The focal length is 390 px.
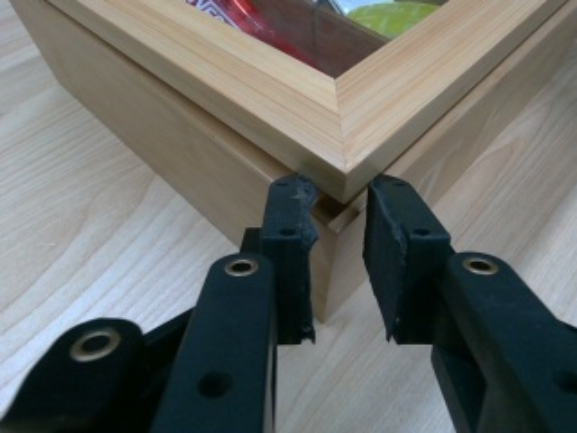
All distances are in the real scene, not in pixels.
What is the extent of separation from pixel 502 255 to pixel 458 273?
129 mm

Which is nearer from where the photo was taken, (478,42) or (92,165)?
(478,42)

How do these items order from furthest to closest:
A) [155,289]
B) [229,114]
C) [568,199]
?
[568,199]
[155,289]
[229,114]

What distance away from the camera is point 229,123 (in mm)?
115

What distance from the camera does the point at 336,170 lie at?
0.303ft

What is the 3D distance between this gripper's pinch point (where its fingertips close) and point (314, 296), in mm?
48

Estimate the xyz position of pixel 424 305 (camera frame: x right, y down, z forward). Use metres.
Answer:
(0.029, 0.019, 0.082)

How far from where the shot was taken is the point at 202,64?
11.5 cm

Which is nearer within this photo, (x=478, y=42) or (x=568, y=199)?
(x=478, y=42)

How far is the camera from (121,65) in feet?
0.506

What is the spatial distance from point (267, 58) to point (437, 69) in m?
0.051

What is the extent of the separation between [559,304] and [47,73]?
322 mm

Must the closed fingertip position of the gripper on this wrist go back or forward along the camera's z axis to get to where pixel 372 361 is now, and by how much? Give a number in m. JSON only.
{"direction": "forward", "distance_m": 0.045}

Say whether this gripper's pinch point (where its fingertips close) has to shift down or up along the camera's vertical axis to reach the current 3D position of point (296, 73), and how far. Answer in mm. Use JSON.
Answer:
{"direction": "up", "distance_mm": 43}

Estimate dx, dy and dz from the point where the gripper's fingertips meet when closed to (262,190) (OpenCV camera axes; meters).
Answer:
(-0.024, -0.010, 0.007)

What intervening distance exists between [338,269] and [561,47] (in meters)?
0.199

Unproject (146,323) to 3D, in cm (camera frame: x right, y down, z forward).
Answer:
(-5.9, 4.5, 16.8)

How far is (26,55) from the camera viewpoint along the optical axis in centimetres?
27.4

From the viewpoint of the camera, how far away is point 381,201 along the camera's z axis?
0.091 meters

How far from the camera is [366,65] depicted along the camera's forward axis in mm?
116

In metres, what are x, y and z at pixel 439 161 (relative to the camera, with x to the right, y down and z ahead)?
(0.057, -0.021, 0.146)

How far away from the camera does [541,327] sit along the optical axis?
5.7cm

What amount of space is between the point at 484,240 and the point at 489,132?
0.056 metres

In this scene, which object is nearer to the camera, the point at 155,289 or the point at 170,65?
the point at 170,65

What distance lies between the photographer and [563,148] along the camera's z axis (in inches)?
8.48

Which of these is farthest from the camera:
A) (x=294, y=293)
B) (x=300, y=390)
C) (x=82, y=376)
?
(x=300, y=390)

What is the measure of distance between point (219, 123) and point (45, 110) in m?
0.175
